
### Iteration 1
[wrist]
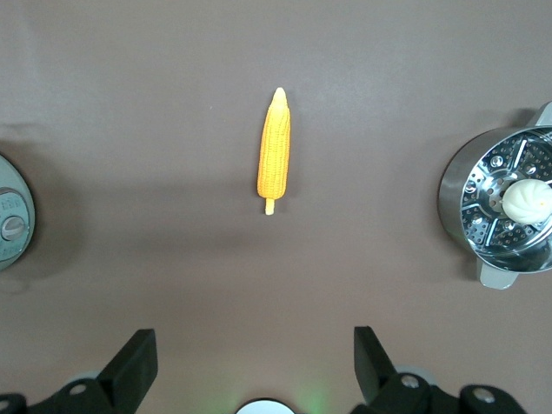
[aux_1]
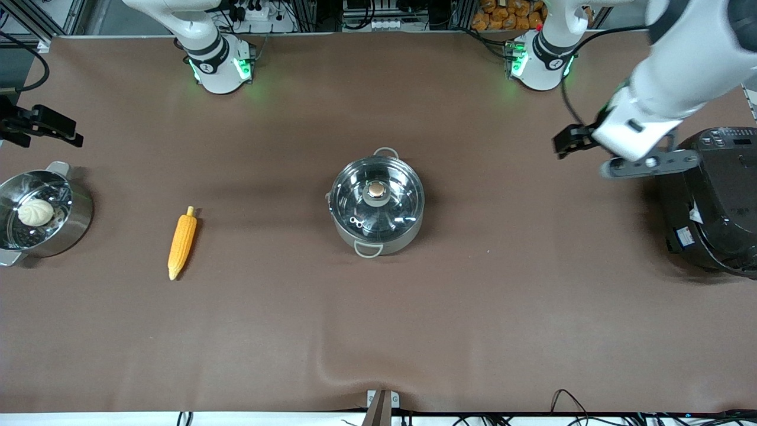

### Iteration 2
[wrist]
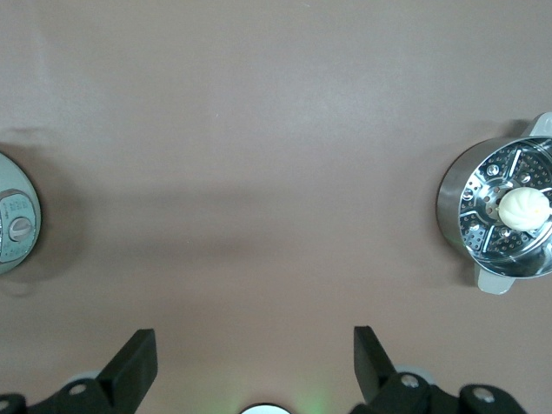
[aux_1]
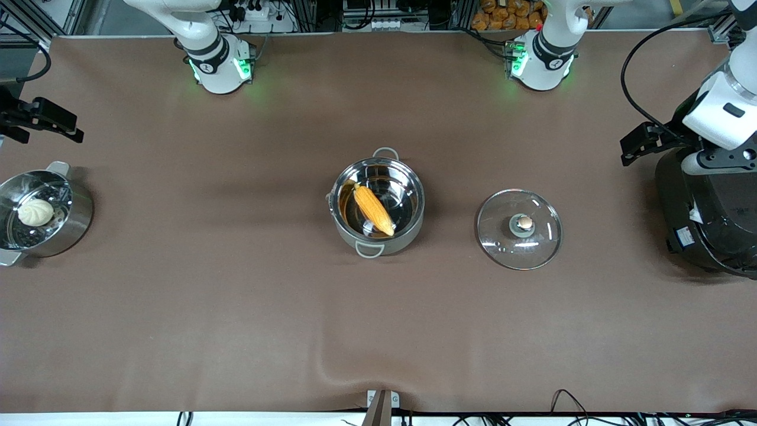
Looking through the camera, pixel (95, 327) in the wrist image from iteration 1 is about 67 centimetres away.
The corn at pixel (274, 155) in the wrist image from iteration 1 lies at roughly 55 centimetres from the camera.
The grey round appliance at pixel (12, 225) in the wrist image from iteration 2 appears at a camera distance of 53 centimetres.
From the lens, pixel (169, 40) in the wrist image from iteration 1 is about 55 centimetres away.
